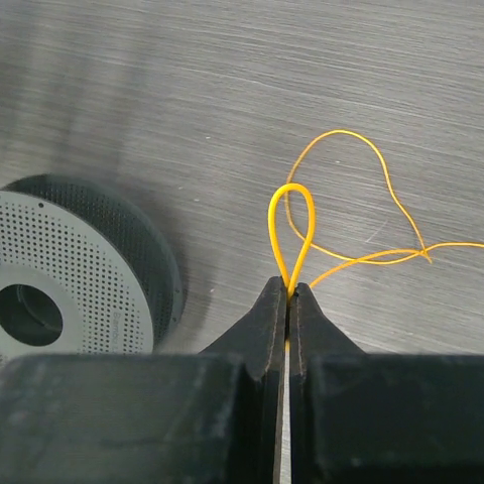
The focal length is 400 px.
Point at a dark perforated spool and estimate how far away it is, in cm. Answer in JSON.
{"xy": [123, 224], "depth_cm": 33.2}
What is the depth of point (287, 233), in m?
0.379
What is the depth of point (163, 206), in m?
0.399
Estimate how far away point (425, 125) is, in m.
0.370
